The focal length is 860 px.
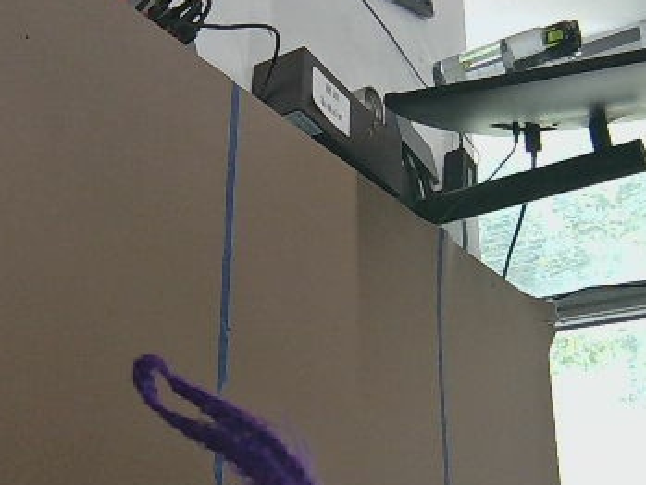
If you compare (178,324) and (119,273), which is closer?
(119,273)

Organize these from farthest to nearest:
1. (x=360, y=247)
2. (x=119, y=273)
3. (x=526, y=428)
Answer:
(x=526, y=428) > (x=360, y=247) > (x=119, y=273)

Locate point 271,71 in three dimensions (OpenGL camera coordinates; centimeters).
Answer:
(-5.8, 19.0, -96.5)

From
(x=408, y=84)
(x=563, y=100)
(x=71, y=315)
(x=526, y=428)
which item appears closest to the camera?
(x=71, y=315)

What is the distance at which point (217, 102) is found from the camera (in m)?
0.724

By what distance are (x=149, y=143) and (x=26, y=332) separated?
7.48 inches

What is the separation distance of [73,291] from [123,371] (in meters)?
0.065

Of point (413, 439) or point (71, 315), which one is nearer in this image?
point (71, 315)

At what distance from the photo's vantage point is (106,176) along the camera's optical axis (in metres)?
0.591

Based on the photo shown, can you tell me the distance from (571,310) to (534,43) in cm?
42.8

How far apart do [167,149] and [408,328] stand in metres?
0.401

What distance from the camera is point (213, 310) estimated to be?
662 millimetres

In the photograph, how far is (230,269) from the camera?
0.692 metres

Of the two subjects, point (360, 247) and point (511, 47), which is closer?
point (360, 247)

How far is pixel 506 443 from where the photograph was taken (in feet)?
3.708

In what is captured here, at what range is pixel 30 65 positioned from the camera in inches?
21.73

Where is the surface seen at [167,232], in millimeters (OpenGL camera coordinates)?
(-115, 7, -633)

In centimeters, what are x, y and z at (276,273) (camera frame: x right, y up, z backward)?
(-4.0, -2.7, -74.9)

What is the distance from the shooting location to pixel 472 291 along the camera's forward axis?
3.723 ft

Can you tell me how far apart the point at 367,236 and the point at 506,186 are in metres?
0.296

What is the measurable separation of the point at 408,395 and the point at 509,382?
31.9 cm

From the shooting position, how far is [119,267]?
58.4 centimetres

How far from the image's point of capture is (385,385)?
0.877 metres
